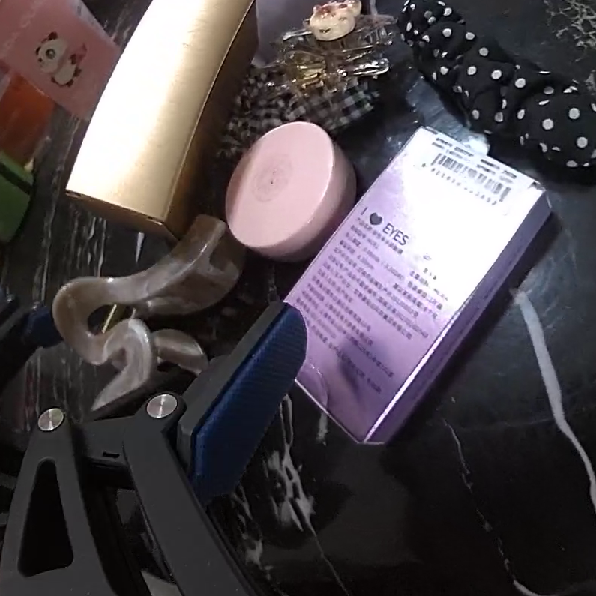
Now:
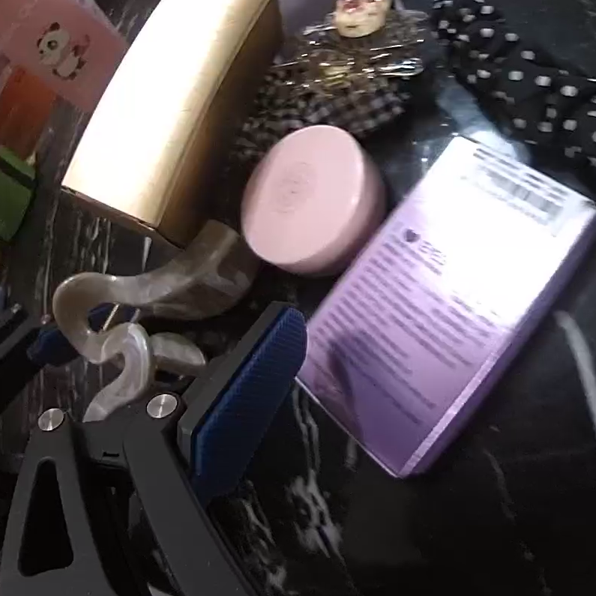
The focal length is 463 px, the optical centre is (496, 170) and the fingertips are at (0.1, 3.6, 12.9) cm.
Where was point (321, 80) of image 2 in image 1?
[298, 81]
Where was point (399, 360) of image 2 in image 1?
[362, 332]
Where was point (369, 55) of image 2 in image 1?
[342, 57]
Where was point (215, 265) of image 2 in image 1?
[207, 257]
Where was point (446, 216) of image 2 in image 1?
[407, 200]
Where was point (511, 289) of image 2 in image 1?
[464, 264]
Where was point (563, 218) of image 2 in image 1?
[512, 199]
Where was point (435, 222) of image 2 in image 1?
[397, 205]
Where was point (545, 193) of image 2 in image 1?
[497, 176]
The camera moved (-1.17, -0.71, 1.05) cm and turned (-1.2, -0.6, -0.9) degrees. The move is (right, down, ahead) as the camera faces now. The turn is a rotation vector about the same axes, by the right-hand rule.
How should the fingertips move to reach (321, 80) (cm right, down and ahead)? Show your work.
Same point in image 1: (298, 81)
Lens distortion: too large to triangulate
Depth by eye ~ 15.2 cm
Right of the camera ~ -6.1 cm
Down from the camera ~ -3.1 cm
Offset = (right, down, depth) - fingertips = (-6.1, -3.1, 15.2) - (0.1, 3.6, 12.9) = (-6.2, -6.7, 2.3) cm
Between the fingers? no
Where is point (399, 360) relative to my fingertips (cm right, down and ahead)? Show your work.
Same point in image 1: (362, 332)
Lens distortion: large, but it mostly cancels out here
Without the rotation = (362, 332) rotated by (1.2, 0.6, 0.9) degrees = (366, 319)
Disparity in y = 319 - 360 = -41 px
Pixels from centre = 319 - 170 = 149 px
Depth = (focal length * move down - pixels from centre * move ahead) / disparity = (463 * (-0.71) - 149 * 1.05) / (-41) = (-328.73 - 156.45) / (-41) = -485.18 / (-41) = 11.8 cm
Right of the camera ~ -2.7 cm
Down from the camera ~ 5.2 cm
Offset = (right, down, depth) - fingertips = (-2.7, 5.2, 11.8) - (0.1, 3.6, 12.9) = (-2.8, 1.6, -1.1) cm
Between the fingers? maybe
